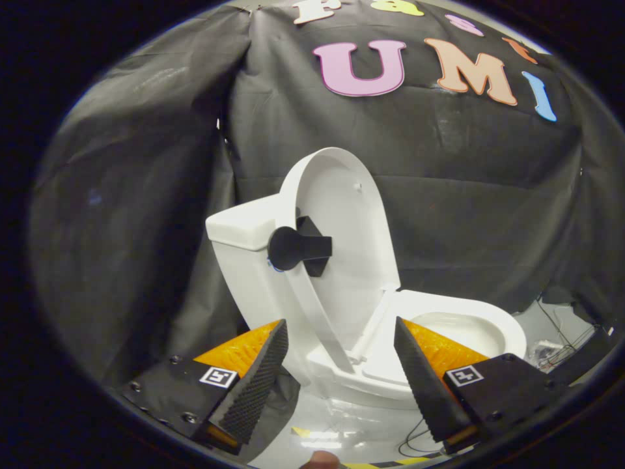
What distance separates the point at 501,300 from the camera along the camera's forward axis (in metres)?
0.658

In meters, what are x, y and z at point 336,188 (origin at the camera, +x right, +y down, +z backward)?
(0.044, -0.100, -0.392)

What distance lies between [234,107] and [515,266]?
4.338 feet

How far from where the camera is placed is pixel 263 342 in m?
0.107

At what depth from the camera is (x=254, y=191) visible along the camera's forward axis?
2.307 feet

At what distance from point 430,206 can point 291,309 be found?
22.52 inches

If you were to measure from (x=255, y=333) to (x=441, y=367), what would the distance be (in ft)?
0.356

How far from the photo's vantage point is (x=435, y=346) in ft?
0.281

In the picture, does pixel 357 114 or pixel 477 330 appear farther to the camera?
pixel 357 114

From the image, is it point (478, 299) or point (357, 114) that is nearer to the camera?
point (357, 114)

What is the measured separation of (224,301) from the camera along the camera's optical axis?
47.1 cm

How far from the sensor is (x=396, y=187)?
0.628 m

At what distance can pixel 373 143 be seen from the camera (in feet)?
1.944

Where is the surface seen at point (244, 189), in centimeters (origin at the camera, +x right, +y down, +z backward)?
(-23.9, -17.6, -70.2)

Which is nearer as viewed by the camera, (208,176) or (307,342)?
(307,342)

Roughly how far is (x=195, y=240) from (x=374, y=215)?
47.0 centimetres

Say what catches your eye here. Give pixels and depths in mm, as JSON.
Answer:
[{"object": "seat", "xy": [464, 312], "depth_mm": 388}, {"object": "white toilet", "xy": [374, 365], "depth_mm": 282}, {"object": "white tank", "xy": [244, 225], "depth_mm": 257}]

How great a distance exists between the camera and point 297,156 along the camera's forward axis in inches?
25.47
